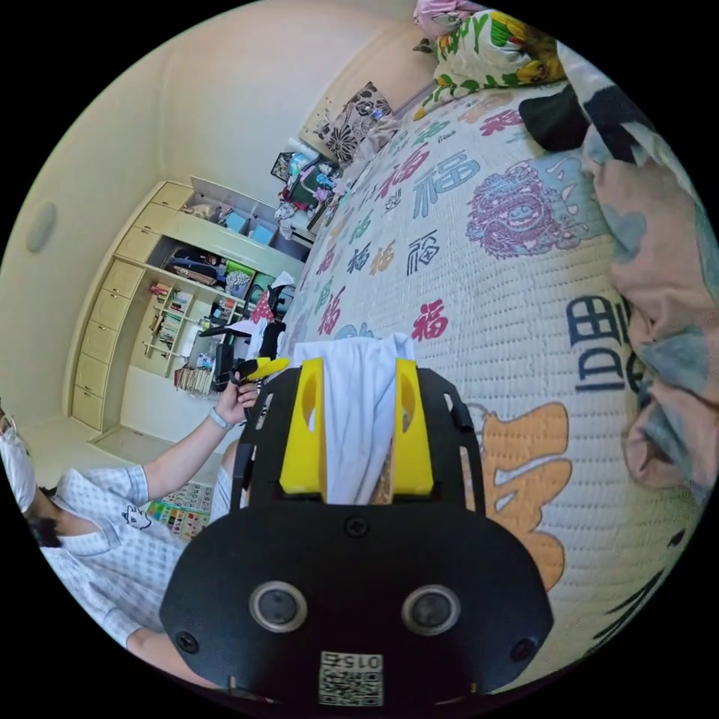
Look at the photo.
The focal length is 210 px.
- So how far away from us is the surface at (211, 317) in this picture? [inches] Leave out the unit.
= 84.2
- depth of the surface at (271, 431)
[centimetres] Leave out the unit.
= 7.6
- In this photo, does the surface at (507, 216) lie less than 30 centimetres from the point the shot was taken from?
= Yes.
